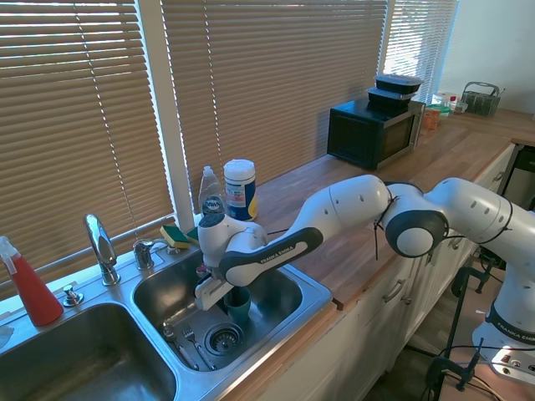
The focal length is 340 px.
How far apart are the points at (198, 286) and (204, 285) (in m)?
0.016
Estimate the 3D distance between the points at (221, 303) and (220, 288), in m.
0.065
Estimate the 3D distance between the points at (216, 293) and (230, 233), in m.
0.202
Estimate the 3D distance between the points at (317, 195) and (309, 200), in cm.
2.1
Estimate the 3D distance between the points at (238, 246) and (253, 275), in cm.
7.8
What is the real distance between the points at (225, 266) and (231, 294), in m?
0.274
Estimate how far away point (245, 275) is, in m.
0.772
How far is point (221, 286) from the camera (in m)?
0.950
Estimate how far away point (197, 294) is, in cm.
89.8
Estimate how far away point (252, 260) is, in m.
0.761
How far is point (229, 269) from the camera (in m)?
0.772
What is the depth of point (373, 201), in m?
0.711
